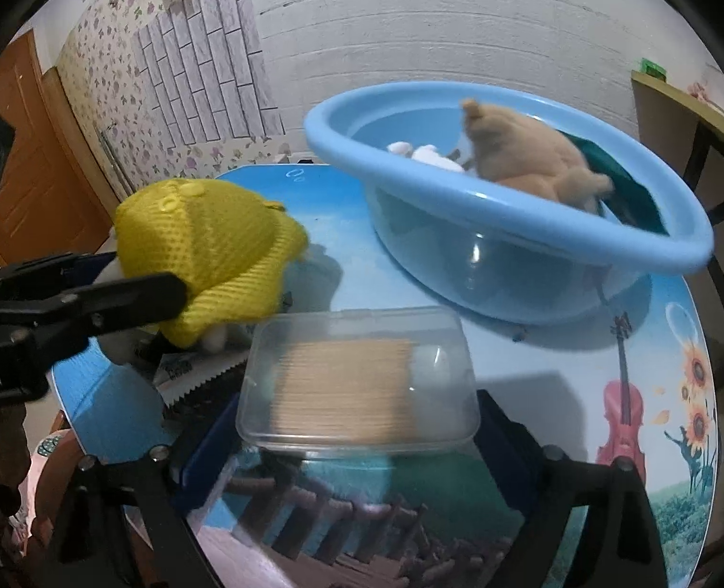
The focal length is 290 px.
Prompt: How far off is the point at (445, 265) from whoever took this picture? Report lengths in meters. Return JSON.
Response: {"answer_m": 0.126}

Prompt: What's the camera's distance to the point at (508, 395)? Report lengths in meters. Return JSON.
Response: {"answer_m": 0.123}

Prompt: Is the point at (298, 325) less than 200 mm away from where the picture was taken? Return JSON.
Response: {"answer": true}

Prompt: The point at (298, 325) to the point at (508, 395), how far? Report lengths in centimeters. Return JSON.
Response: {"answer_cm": 10.4}

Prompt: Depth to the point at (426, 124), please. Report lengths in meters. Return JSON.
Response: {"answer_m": 0.221}

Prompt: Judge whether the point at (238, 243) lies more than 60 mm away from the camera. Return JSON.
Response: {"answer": true}

